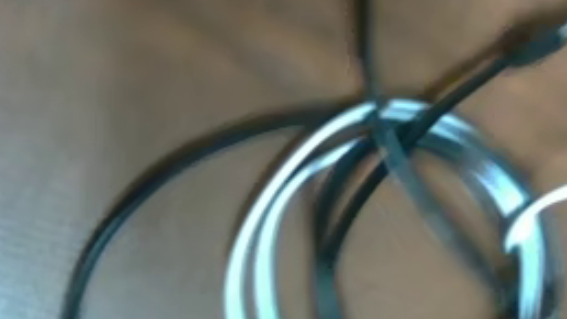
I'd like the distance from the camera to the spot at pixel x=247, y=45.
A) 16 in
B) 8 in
B
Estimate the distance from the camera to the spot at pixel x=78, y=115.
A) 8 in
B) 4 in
A
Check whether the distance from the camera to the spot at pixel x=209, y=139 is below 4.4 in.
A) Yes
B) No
B
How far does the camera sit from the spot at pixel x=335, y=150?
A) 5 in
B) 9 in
B
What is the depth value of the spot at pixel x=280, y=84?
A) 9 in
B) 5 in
A
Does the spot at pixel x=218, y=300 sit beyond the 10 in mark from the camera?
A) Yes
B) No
B
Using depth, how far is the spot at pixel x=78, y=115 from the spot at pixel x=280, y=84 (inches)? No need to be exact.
2 in
